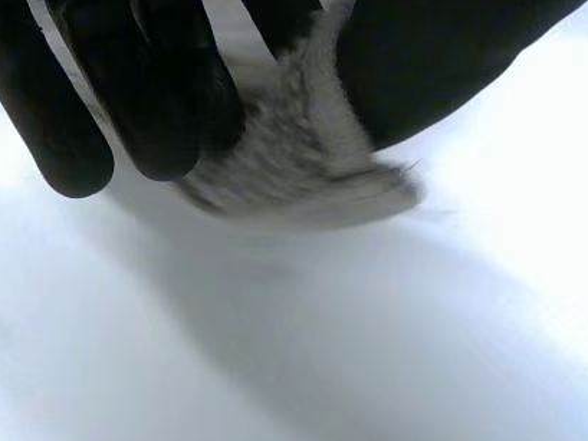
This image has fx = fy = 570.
how far between the surface at <374, 354> and the surface at <95, 252>
Measure in mm.
134
Estimate the distance from the camera to the surface at <95, 252>. Measure in mm.
262
Farther one, the surface at <28, 170> or the surface at <374, 354>?
surface at <28, 170>
what depth is the surface at <512, 377> at
Measure in mm.
238
